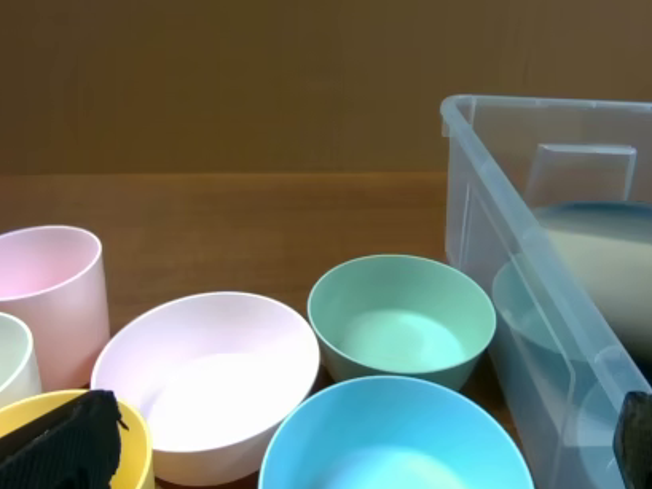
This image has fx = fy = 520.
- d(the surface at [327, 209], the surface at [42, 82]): 322 millimetres.
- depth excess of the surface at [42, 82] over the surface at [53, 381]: 243 millimetres.
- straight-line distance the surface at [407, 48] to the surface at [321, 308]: 341 millimetres.
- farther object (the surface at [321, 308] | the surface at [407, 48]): The surface at [407, 48].
